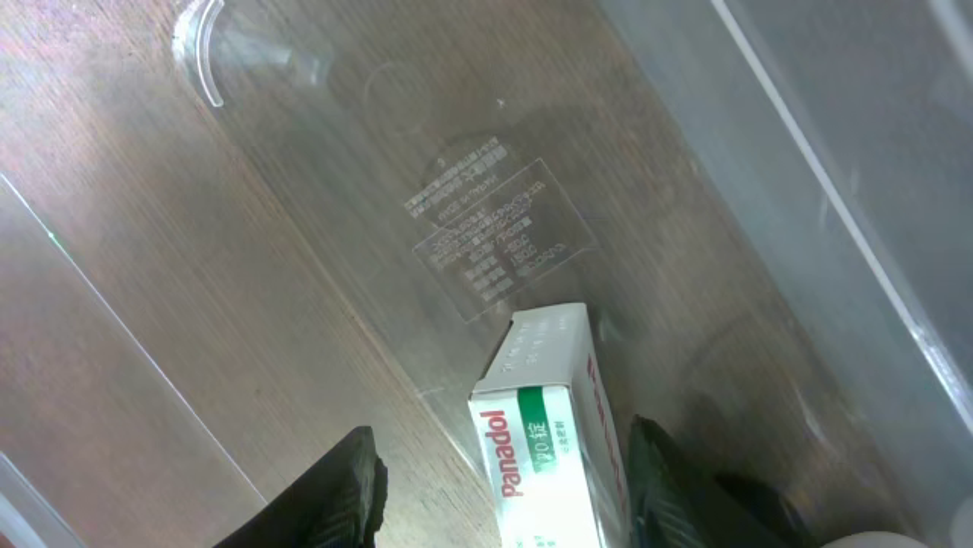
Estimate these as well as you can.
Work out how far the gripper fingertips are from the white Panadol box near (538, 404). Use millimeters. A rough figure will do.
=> 15
